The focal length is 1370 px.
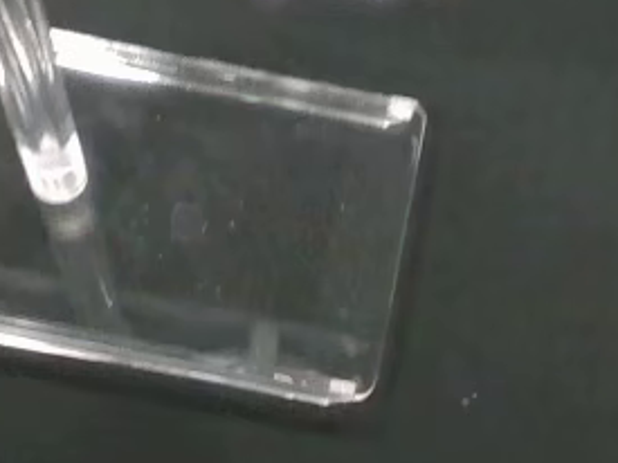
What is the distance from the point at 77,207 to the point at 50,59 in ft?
0.217

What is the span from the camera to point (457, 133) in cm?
41.5

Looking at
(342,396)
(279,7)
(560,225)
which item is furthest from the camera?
(279,7)

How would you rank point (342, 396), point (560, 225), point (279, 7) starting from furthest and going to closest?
point (279, 7), point (560, 225), point (342, 396)

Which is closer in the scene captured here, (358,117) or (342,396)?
(342,396)

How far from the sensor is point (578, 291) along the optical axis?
0.394m

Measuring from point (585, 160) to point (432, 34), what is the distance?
6.3 centimetres

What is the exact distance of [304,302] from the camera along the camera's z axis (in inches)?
15.29

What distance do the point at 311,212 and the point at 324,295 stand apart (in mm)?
27

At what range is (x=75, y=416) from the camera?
1.222ft

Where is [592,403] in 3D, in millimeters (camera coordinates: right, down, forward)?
(79, 48, 379)

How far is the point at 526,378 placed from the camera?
38.2 centimetres

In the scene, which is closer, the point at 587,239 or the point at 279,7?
the point at 587,239

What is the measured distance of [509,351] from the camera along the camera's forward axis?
385 millimetres

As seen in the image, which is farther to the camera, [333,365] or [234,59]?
[234,59]

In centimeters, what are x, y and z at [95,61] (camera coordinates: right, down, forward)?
(-6.4, -5.1, 42.0)

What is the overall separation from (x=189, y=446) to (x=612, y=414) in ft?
0.384

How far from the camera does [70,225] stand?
0.396 metres

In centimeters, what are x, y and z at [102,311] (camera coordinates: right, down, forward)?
(-5.8, 2.2, 38.5)

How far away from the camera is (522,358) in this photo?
385 mm

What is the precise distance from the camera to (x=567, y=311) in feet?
1.284

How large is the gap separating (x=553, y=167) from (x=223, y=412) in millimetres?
125

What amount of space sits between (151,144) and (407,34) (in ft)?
0.289
